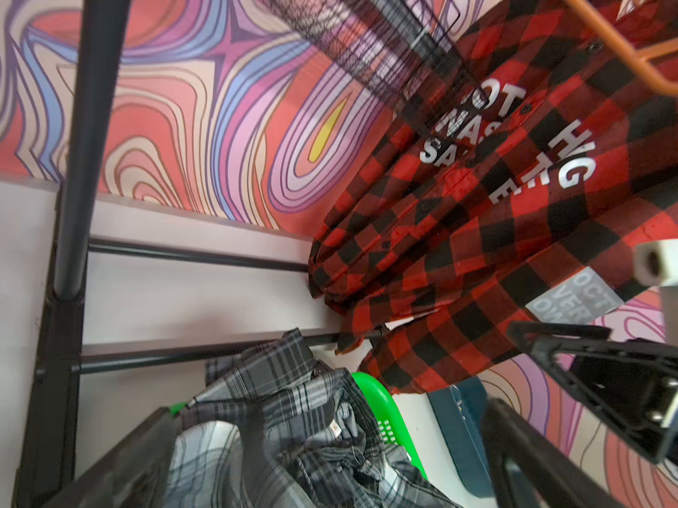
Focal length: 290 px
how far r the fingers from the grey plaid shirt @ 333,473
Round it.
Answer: 1 in
